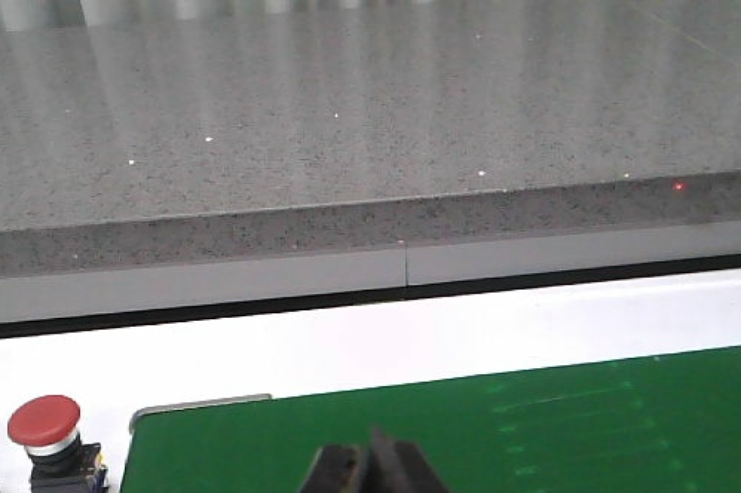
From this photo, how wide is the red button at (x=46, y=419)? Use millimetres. The red button at (x=46, y=419): about 38 millimetres.
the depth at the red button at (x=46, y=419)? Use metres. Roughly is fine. Around 0.41 metres.
